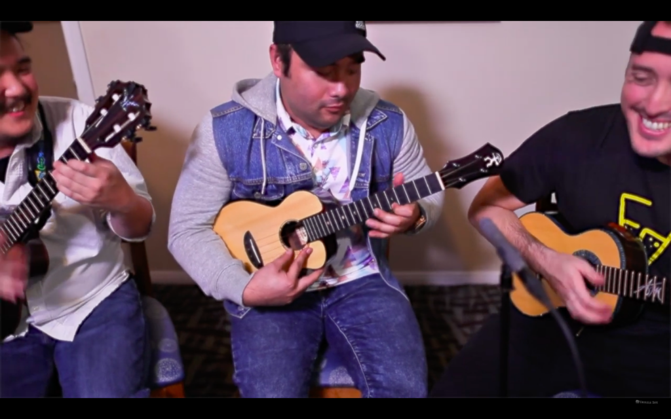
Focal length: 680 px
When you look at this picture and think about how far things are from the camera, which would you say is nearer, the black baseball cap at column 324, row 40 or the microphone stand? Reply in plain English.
The microphone stand sits closer.
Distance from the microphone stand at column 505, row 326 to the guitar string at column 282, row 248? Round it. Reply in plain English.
The distance is about 0.6 m.
